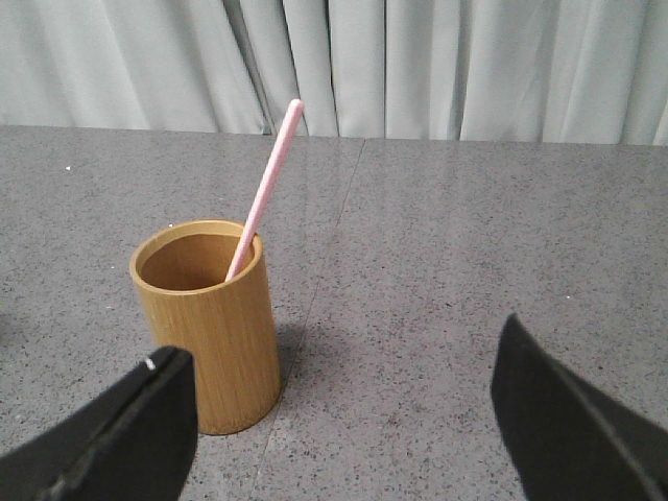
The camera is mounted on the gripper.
The approach-axis offset between the TCP and the bamboo holder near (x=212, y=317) is 17.2 centimeters.
From the hand's current position, the bamboo holder is to the left.
